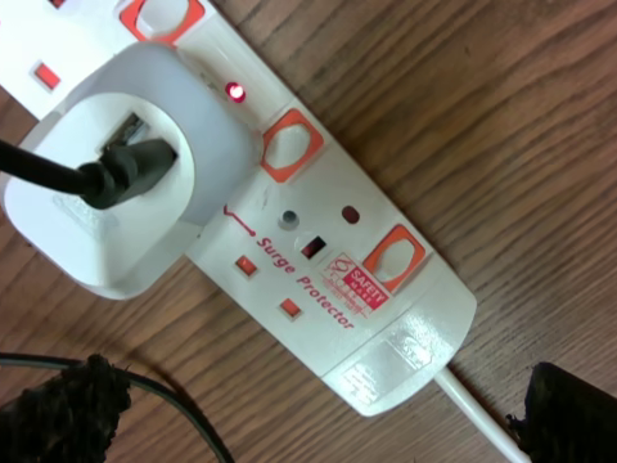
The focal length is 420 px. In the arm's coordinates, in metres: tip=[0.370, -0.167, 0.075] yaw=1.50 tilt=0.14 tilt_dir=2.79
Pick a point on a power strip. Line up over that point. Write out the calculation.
Power strip: pixel (311, 250)
Going straight down, the gripper lands at: (321, 282)
Gap right in the picture ≈ -0.003 m
Gap up in the picture ≈ 0.012 m
Picture right, in the arm's axes = (cos(yaw), sin(yaw)) = (cos(1.50), sin(1.50)) = (0.071, 0.997)
Picture up, in the arm's axes = (-sin(yaw), cos(yaw)) = (-0.997, 0.071)
Move = gap right · picture right + gap up · picture up = -0.003 · (0.071, 0.997) + 0.012 · (-0.997, 0.071) = (-0.012, -0.002) m
New position = tip + move = (0.370, -0.167) + (-0.012, -0.002) = (0.358, -0.169) m
Length of the move = √((-0.012)² + (-0.002)²) = 0.012 m
Lined up already (within 0.02 m)? 0.012 < 0.02, so yes
